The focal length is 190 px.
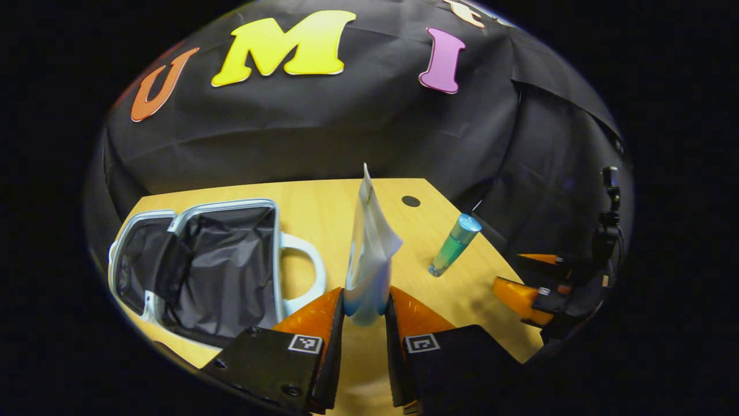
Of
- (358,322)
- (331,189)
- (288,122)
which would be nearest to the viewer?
(358,322)

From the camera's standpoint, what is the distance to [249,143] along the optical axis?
35.5cm

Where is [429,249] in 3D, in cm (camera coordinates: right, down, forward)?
(12.7, 9.5, 36.1)

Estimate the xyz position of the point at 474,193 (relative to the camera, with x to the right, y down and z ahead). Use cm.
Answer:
(45.5, -7.9, 69.3)

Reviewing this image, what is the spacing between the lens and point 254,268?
23.7 centimetres

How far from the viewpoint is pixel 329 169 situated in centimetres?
48.8

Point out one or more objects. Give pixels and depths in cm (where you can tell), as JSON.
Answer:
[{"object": "blue cap", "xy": [468, 224], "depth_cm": 21.4}, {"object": "wooden table", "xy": [329, 202], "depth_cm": 43.2}, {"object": "open suitcase", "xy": [202, 266]}]

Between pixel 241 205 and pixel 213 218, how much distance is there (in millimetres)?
76

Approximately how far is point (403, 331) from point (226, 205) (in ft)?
1.150

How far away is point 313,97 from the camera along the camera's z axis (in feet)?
1.113

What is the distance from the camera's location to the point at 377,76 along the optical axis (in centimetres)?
34.1

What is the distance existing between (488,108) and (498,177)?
1.013 ft

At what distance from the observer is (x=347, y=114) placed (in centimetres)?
39.5

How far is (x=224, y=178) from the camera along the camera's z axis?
15.19 inches

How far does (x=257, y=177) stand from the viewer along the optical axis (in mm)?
424

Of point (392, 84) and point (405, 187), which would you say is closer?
point (392, 84)

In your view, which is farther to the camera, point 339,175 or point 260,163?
point 339,175

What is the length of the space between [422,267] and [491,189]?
0.545 m
